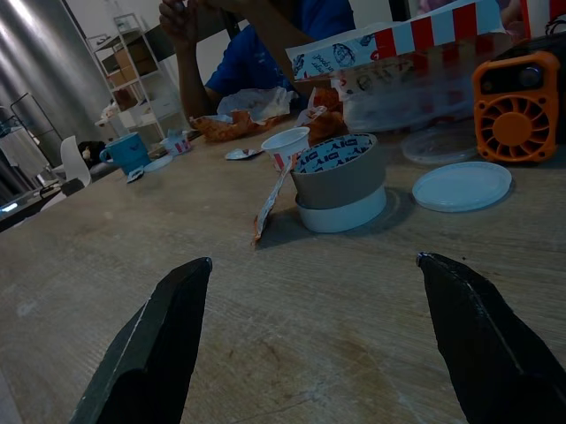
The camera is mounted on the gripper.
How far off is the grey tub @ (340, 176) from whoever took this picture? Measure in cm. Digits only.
27.4
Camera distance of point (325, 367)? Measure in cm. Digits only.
18.5
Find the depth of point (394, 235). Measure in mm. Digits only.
264
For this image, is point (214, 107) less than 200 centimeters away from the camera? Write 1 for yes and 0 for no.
1
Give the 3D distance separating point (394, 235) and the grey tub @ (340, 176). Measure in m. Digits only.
0.060
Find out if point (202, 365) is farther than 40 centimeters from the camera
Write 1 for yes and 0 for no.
0
